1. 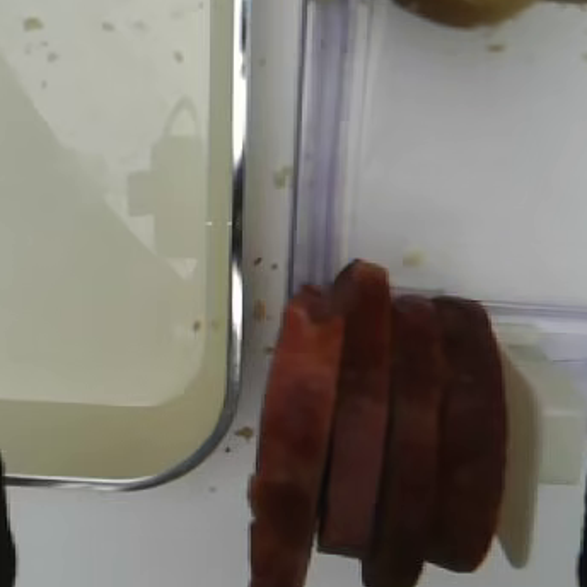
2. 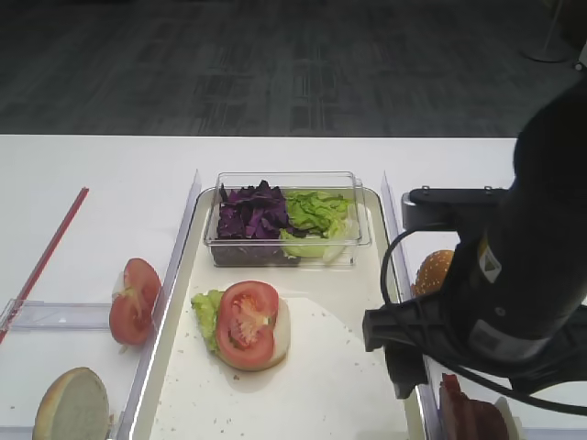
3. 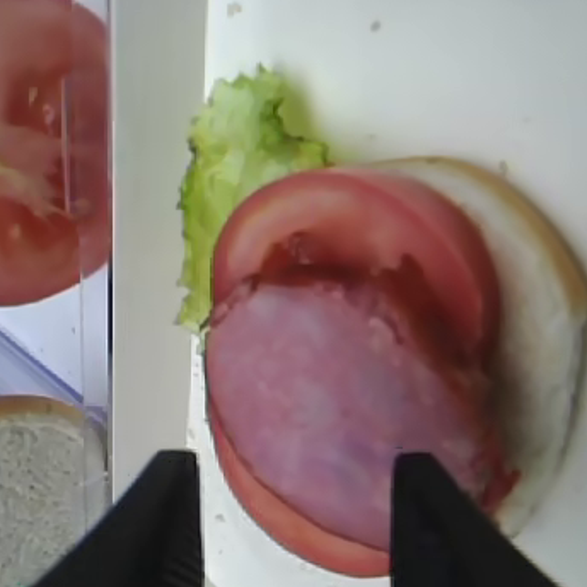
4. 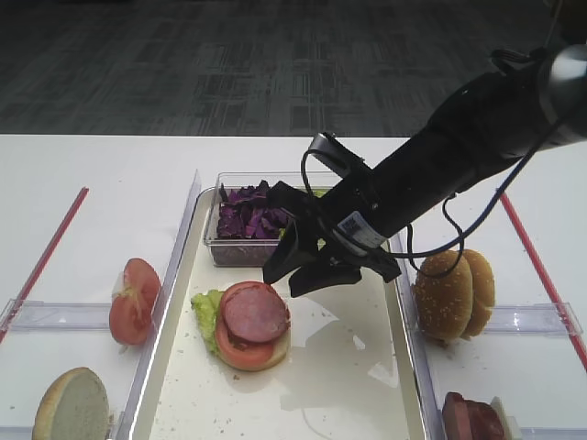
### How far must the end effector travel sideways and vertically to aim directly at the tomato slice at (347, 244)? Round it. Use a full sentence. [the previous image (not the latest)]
Centering the claw on the tomato slice at (347, 244) means moving it 1 centimeter right and 2 centimeters up.

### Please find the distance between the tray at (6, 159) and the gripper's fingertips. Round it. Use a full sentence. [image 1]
Distance from the claw tips to the tray at (6, 159) is estimated at 13 centimeters.

